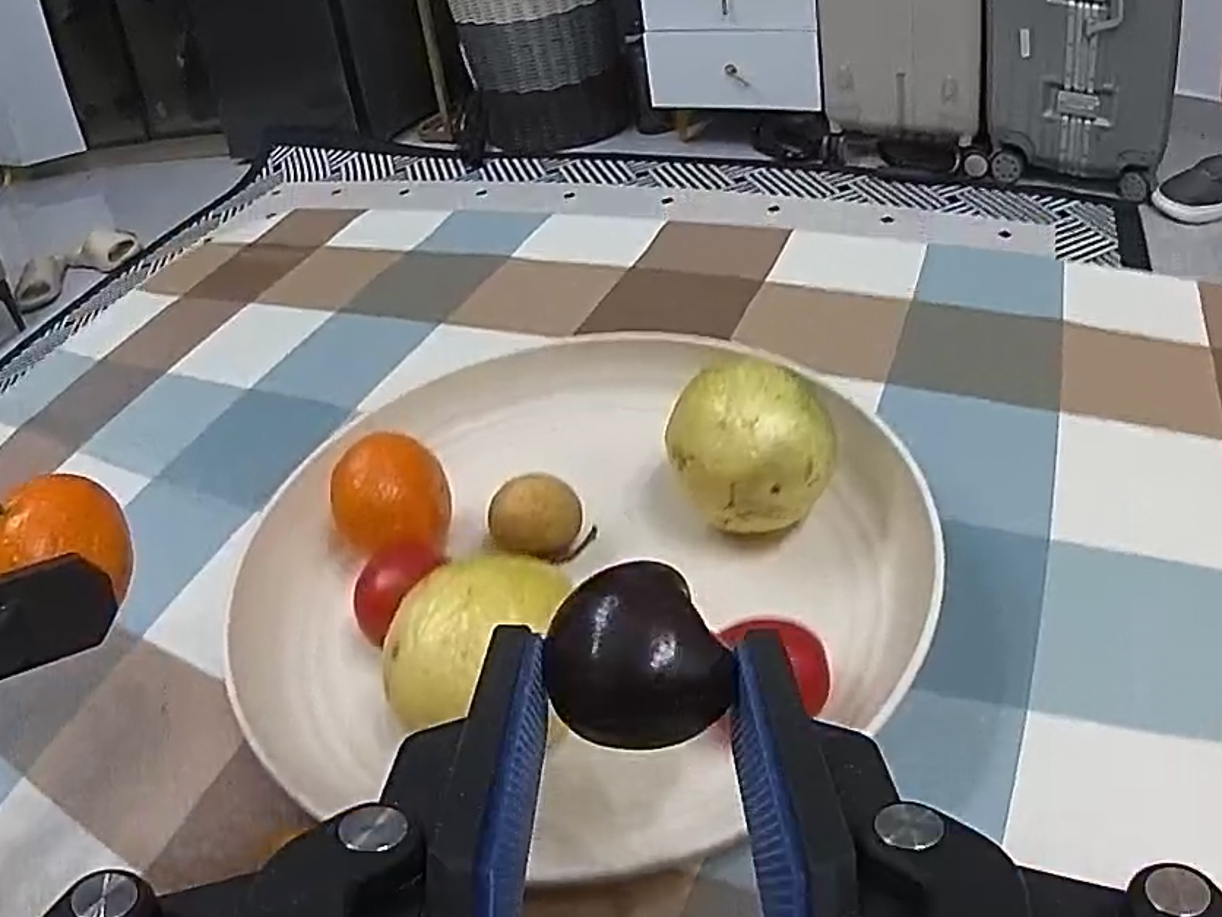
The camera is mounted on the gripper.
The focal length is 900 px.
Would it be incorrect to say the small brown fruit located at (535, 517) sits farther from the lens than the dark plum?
no
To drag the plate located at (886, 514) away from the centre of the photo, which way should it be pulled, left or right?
right
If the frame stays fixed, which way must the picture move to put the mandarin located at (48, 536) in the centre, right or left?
right
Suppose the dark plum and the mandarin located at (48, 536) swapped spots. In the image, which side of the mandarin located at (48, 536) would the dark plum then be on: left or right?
left
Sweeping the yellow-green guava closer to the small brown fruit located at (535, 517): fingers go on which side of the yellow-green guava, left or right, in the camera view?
right
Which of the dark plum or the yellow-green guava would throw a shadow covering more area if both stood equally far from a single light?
the yellow-green guava
